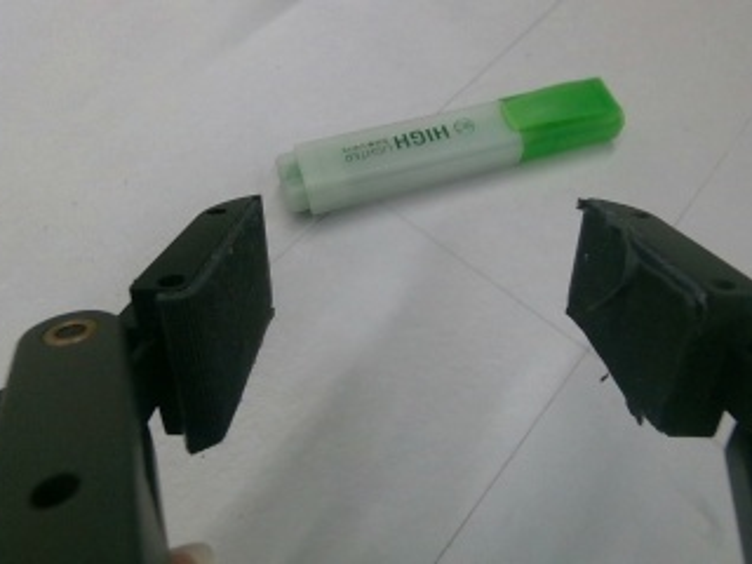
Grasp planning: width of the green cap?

The green cap: about 0.9 inches.

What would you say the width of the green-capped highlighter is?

roughly 0.9 inches

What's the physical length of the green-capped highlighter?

Estimated 4.7 inches.

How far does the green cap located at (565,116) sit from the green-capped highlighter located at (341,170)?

~3.1 inches

